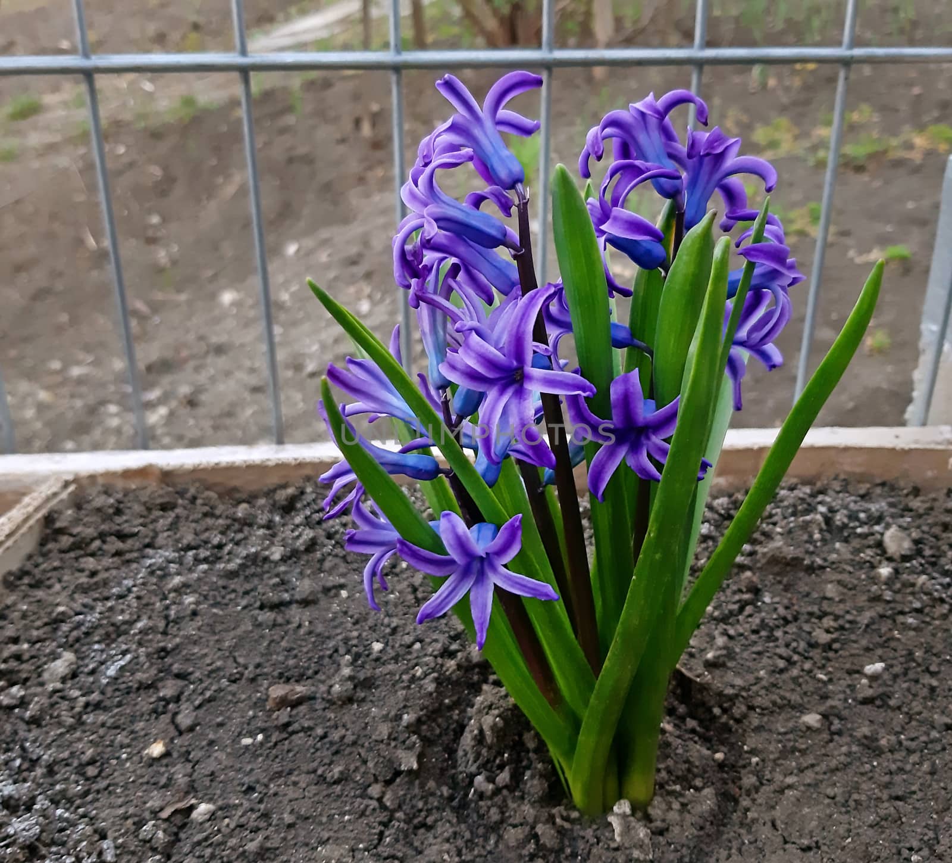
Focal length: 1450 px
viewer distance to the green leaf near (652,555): 15 inches.
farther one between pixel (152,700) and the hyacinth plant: Pixel (152,700).
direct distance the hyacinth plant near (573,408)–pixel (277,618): 9 inches.
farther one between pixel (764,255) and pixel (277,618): Pixel (277,618).
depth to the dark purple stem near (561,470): 16 inches.
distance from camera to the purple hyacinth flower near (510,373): 14 inches.
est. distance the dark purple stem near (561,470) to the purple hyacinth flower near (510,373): 2 inches.
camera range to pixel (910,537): 23 inches.
